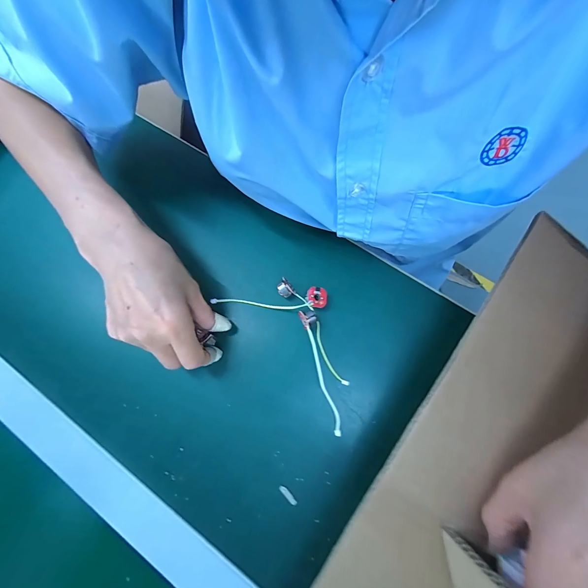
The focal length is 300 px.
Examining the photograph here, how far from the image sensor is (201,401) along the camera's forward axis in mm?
277

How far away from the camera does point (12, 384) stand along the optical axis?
288mm

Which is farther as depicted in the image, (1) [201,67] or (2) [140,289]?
(2) [140,289]

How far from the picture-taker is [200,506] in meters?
0.25

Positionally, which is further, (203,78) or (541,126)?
(203,78)

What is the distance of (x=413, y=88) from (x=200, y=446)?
1.001 feet

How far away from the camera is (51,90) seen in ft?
0.69

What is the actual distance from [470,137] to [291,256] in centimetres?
19.1

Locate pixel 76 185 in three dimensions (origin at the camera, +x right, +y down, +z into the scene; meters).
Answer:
(-0.159, -0.079, 0.216)

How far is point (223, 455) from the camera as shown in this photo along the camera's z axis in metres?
0.26

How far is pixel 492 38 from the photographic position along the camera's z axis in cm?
13.0

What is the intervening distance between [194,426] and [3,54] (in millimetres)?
319

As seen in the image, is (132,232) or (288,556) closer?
(132,232)

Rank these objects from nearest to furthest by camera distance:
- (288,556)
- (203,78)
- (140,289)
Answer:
(203,78), (140,289), (288,556)

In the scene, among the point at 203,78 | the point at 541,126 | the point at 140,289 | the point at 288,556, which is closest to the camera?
the point at 541,126

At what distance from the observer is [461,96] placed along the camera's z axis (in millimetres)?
153

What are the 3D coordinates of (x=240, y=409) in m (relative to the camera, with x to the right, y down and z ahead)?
(-0.050, 0.106, 0.272)

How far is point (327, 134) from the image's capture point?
179 mm

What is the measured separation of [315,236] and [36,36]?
24.9 centimetres

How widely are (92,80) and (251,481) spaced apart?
32.8 cm

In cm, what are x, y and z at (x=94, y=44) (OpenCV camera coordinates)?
(-12.2, -15.3, 18.1)

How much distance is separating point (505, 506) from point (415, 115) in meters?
0.25

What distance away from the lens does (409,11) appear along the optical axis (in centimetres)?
11.7
